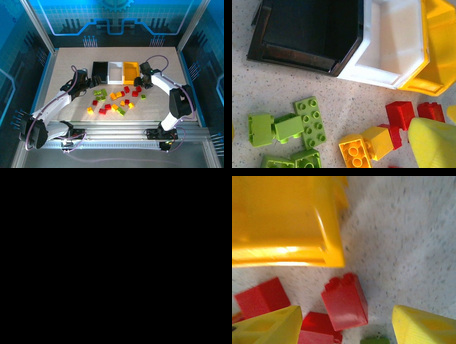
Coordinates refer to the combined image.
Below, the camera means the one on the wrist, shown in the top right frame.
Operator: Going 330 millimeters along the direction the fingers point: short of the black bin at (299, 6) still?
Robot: No
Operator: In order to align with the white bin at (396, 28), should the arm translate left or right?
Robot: right
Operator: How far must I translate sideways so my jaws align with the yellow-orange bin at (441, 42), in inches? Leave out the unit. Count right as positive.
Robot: +9.6
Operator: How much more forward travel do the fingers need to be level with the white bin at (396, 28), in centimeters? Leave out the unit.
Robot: 24.3
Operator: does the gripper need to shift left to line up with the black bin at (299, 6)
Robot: Yes
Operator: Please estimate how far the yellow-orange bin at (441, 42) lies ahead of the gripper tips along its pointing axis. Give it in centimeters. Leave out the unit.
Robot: 27.3
